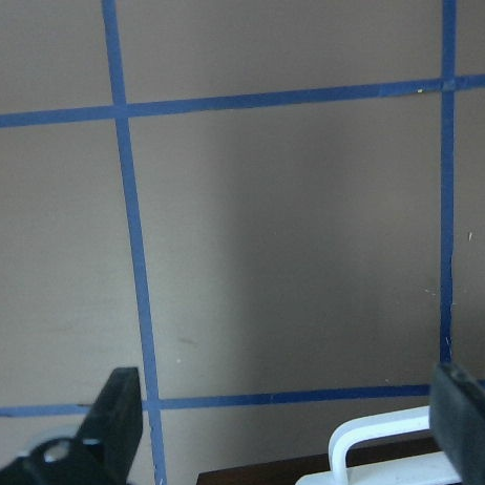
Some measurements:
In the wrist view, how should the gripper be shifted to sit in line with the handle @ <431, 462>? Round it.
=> 9 centimeters right and 10 centimeters down
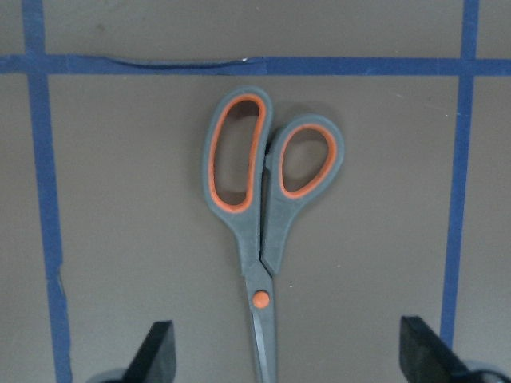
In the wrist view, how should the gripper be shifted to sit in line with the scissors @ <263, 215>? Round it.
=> 1 centimeter left and 4 centimeters up
